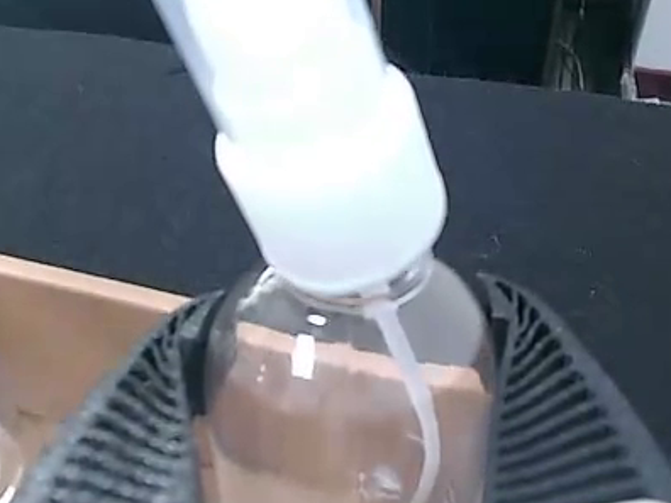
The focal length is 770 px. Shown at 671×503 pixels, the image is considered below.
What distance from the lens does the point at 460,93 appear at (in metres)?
0.32

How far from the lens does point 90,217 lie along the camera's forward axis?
0.27 metres

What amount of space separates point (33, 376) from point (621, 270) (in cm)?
17.5

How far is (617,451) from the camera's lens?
0.09 meters

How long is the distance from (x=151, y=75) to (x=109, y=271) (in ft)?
0.38

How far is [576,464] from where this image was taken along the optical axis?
89 millimetres

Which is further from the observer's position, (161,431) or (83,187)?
(83,187)

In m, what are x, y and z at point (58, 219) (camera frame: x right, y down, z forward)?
(-0.094, -0.011, 0.270)

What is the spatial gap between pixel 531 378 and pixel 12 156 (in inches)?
9.70

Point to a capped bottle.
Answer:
(332, 192)

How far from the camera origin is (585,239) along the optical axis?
0.26m

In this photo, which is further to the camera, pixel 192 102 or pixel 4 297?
pixel 192 102

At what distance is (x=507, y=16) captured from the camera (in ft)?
4.79

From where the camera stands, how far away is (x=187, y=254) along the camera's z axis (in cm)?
25.6

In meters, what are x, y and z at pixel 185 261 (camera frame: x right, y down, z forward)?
(-0.048, 0.003, 0.253)

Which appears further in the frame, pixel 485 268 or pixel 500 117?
pixel 500 117

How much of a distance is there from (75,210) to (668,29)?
4.899 ft

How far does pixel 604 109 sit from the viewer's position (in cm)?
31.2
